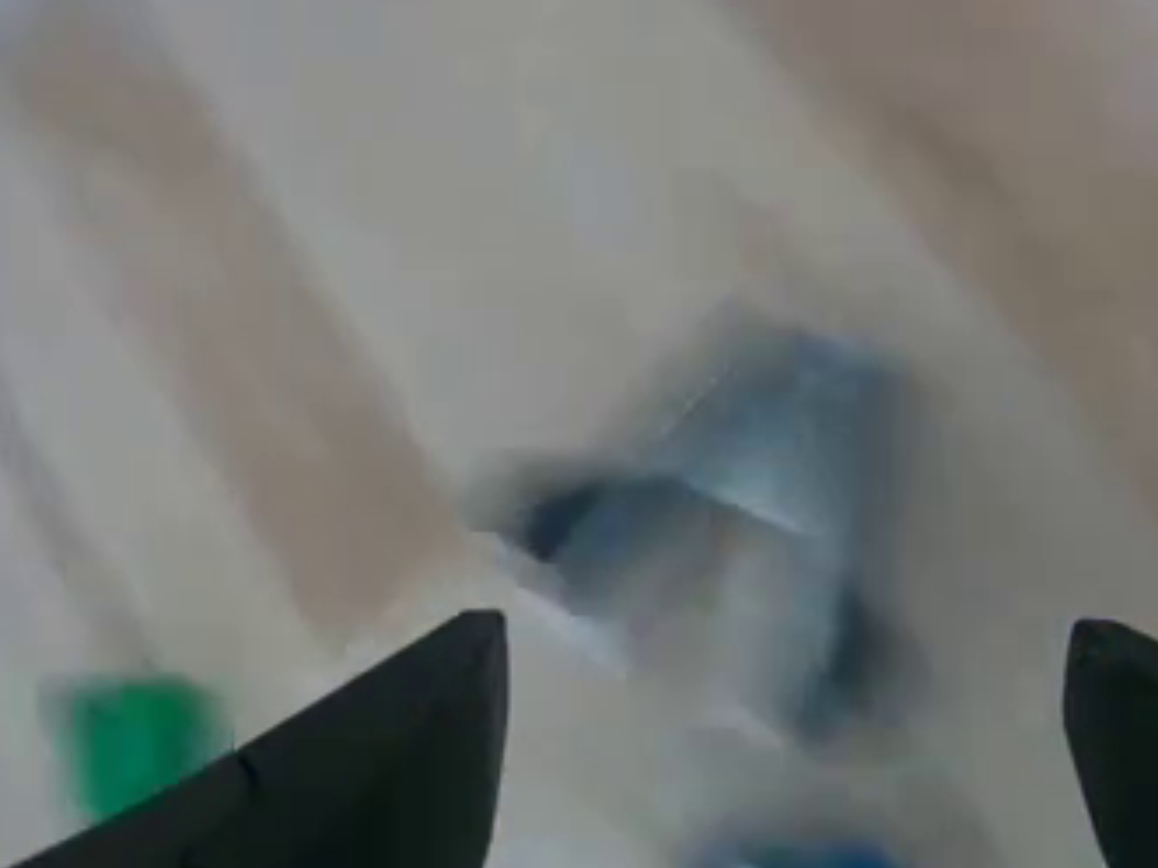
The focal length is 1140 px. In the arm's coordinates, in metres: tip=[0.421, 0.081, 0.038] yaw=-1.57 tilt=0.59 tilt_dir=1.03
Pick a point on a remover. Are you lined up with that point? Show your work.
Remover: pixel (757, 481)
Where the gripper would land: (946, 586)
Gap right in the picture ≈ -0.023 m
Gap up in the picture ≈ 0.013 m
Picture right, in the arm's axes = (cos(yaw), sin(yaw)) = (cos(-1.57), sin(-1.57)) = (0.001, -1.000)
Picture up, in the arm's axes = (-sin(yaw), cos(yaw)) = (1.000, 0.001)
Move = gap right * picture right + gap up * picture up = -0.023 * (0.001, -1.000) + 0.013 * (1.000, 0.001) = (0.013, 0.023) m
New position = tip + move = (0.421, 0.081) + (0.013, 0.023) = (0.434, 0.104) m
Length of the move = sqrt(0.013^2 + 0.023^2) = 0.026 m
Lined up (within 0.02 m)? 0.026 >= 0.02, so no
